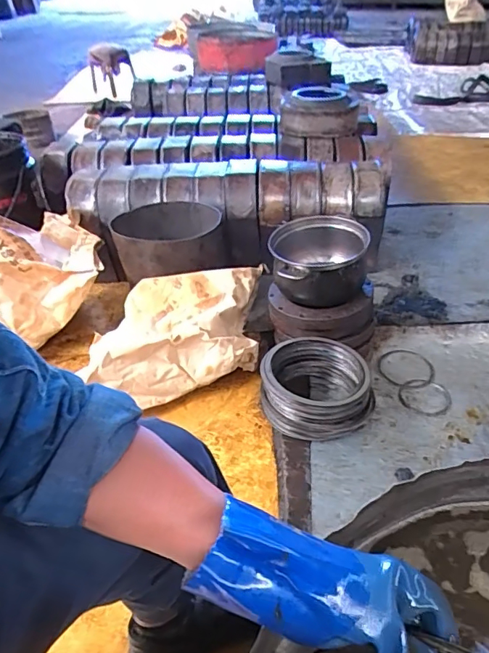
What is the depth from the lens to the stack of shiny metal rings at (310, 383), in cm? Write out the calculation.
Edges: (260, 389), (373, 389)
Physical size parallel to the image plane ≈ 24.1 cm
Size in pixels = 373 - 260 = 113 px
Focal length ≈ 480 px
Distance = focal length * physical size / size in pixels = 480 * 24.1 / 113 = 102.4 cm
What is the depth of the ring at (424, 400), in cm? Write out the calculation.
Edges: (398, 388), (451, 405)
Physical size parallel to the image plane ≈ 13.0 cm
Size in pixels = sqrt((451 - 398)^2 + (405 - 388)^2) = 56 px
Distance = focal length * physical size / size in pixels = 480 * 13.0 / 56 = 111.4 cm
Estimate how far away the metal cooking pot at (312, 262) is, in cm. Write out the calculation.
Edges: (267, 245), (370, 244)
Physical size parallel to the image plane ≈ 23.1 cm
Size in pixels = sqrt((370 - 267)^2 + (245 - 244)^2) = 103 px
Distance = focal length * physical size / size in pixels = 480 * 23.1 / 103 = 107.7 cm
